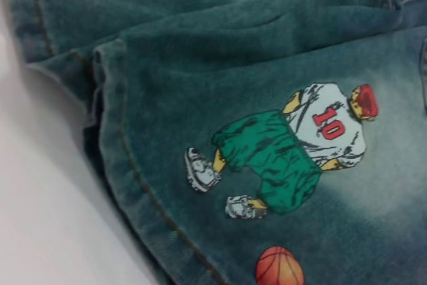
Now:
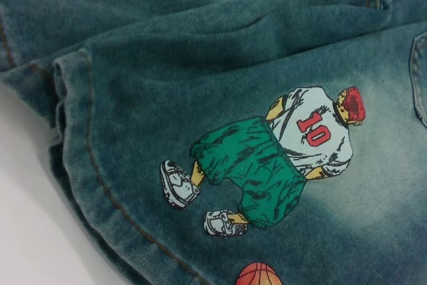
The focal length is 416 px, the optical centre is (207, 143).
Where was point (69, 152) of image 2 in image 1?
[105, 135]
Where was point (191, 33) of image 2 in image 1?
[215, 28]
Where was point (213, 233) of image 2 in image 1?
[234, 216]
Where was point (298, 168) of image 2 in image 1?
[313, 160]
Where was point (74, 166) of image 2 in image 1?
[109, 148]
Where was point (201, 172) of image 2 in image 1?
[223, 160]
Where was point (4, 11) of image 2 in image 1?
[44, 6]
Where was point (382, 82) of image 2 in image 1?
[394, 81]
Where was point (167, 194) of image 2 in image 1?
[191, 179]
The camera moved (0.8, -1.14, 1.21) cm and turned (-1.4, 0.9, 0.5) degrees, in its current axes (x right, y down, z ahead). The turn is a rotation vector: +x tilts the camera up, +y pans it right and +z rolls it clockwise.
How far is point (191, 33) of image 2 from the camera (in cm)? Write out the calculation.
Match in image 1: (215, 28)
Lens distortion: small
With the camera's turn undone = (215, 28) rotated by (1.4, -0.9, -0.5) degrees = (207, 17)
Shift in x = 207 - 191 = 16 px
Pixels from centre = 207 - 207 = 0 px
Depth = (focal length * move right - pixels from centre * move ahead) / shift = (416 * 0.8 - 0 * 1.21) / 16 = (332.8 - 0) / 16 = 332.8 / 16 = 20.8 cm
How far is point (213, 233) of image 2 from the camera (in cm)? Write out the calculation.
Match in image 1: (234, 216)
Lens distortion: small
With the camera's turn undone = (234, 216) rotated by (1.4, -0.9, -0.5) degrees = (228, 205)
Shift in y = 205 - 233 = -28 px
Pixels from centre = 205 - 143 = 62 px
Depth = (focal length * move down - pixels from centre * move ahead) / shift = (416 * (-1.14) - 62 * 1.21) / (-28) = (-474.24 - 75.02) / (-28) = -549.26 / (-28) = 19.6 cm
